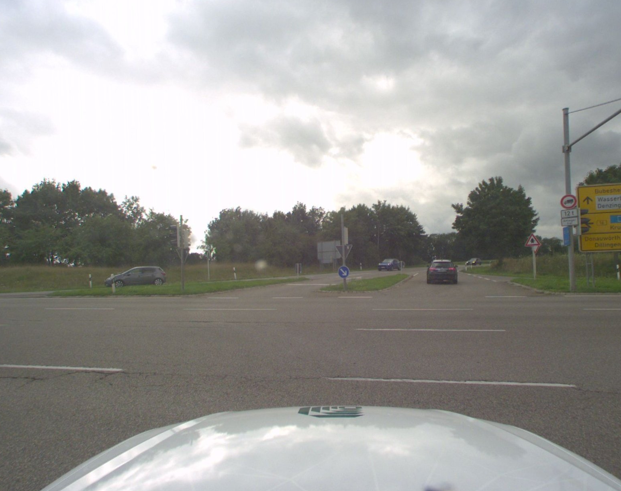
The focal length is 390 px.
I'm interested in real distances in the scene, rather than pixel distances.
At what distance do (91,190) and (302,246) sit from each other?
3554 centimetres

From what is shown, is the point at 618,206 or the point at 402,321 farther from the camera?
the point at 618,206

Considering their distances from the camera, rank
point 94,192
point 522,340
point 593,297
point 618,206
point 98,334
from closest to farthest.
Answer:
1. point 522,340
2. point 98,334
3. point 593,297
4. point 618,206
5. point 94,192

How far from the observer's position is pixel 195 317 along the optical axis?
11214 mm

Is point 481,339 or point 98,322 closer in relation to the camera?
point 481,339

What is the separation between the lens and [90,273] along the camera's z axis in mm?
36614

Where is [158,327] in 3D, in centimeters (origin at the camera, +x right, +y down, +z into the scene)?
(-365, 195, 946)

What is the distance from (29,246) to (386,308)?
47939mm

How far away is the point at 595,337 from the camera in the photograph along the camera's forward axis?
6.79 meters

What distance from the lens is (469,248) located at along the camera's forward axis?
46.1 metres

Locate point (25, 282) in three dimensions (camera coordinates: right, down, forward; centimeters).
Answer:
(-2423, 316, 3418)

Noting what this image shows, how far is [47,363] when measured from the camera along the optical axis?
6291mm

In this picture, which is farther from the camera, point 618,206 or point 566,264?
point 566,264

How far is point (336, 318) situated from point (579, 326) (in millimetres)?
5434

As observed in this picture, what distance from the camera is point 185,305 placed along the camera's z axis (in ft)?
47.9

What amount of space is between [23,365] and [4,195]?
5819 cm

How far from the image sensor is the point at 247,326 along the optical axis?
363 inches

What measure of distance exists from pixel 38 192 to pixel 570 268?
208 ft

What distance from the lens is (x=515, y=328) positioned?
7.80 metres

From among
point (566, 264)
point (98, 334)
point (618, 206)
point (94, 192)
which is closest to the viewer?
point (98, 334)

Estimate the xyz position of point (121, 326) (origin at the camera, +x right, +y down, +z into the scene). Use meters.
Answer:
(-4.62, 1.99, 9.73)

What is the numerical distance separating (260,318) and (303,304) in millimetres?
3266

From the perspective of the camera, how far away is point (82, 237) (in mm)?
42483
